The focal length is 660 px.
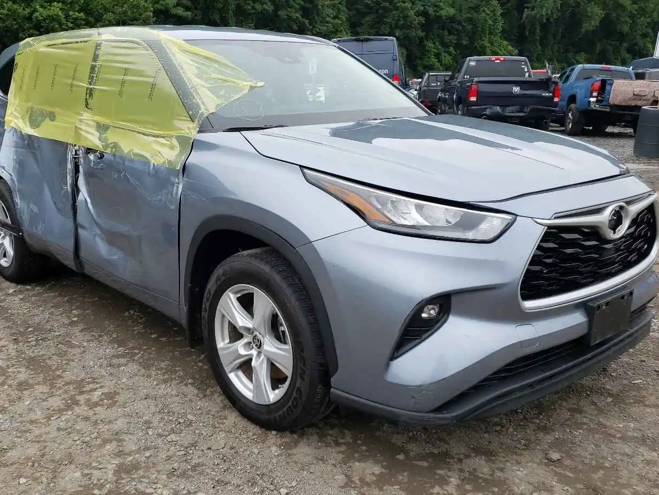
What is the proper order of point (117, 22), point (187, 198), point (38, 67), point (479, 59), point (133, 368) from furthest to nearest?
point (117, 22)
point (479, 59)
point (38, 67)
point (133, 368)
point (187, 198)

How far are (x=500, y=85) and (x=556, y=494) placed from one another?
12235 mm

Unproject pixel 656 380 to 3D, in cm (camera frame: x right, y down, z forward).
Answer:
(162, 66, 340)

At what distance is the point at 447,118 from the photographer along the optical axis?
360cm

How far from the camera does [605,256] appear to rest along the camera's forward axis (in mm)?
2621

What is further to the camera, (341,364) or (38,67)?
(38,67)

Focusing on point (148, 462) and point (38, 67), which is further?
point (38, 67)

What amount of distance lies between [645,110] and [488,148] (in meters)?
10.2

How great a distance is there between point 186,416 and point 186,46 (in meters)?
1.82

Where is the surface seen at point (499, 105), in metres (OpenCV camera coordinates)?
(3.46, -2.91, 13.71)

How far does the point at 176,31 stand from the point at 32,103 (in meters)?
1.30

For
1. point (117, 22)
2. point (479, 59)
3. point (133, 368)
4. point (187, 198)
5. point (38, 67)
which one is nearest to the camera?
point (187, 198)

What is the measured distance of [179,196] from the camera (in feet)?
9.65

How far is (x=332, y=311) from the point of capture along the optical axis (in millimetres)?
2362

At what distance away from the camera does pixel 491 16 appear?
54715 millimetres

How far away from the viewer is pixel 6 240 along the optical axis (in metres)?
4.71

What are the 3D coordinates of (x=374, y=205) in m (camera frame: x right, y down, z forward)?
(0.16, -0.15, 2.37)

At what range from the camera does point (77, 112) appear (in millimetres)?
3690

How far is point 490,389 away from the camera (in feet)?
7.77

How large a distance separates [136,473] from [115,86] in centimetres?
200

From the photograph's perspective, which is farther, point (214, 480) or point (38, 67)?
point (38, 67)

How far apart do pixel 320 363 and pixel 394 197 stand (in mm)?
675

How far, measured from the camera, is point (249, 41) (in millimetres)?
3626
